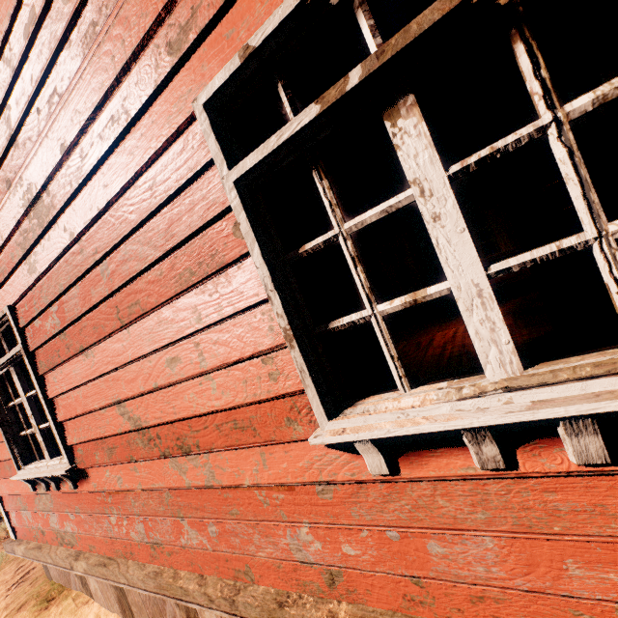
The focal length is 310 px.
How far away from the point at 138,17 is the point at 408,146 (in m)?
1.37

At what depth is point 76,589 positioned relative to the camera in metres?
3.62

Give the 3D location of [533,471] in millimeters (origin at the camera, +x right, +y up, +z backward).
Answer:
(702, -509, -966)

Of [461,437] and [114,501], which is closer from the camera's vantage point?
[461,437]

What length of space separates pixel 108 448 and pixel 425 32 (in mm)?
2957

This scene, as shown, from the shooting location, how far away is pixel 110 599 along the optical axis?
3174 mm

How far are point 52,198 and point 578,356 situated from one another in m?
2.84

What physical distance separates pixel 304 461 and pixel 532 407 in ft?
3.11

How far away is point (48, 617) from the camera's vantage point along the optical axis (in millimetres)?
3461

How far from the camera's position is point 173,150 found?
4.73ft

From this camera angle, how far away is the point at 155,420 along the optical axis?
75.7 inches

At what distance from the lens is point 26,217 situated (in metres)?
2.25

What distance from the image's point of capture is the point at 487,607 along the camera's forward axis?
1138 millimetres

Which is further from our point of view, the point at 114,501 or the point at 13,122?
the point at 114,501

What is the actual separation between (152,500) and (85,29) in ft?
9.26

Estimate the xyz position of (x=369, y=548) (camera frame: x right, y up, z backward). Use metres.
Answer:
(0.26, -1.04, -1.34)

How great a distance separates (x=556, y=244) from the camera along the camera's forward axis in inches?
34.7

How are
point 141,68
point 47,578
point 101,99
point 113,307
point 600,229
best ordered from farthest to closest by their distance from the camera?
point 47,578 > point 113,307 > point 101,99 > point 141,68 > point 600,229

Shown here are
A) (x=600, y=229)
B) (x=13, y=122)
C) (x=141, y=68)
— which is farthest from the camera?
(x=13, y=122)

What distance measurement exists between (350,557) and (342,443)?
0.61m

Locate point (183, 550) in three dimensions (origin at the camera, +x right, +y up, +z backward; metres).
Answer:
(-0.85, -1.64, -2.10)

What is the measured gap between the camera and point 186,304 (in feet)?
5.25

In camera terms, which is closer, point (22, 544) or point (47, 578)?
point (22, 544)
